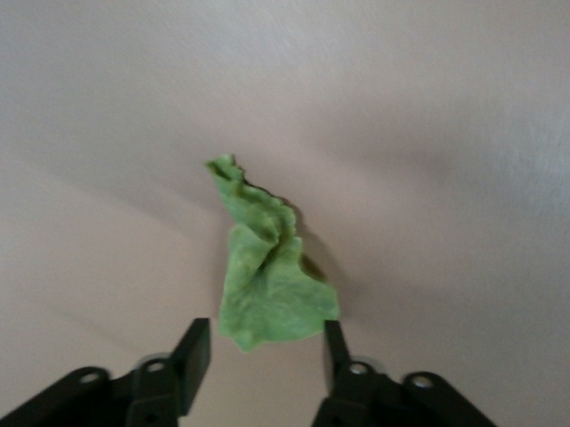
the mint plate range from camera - Not in the image
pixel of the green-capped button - Not in the image
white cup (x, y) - Not in frame
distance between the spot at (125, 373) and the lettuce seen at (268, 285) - 19.6 cm
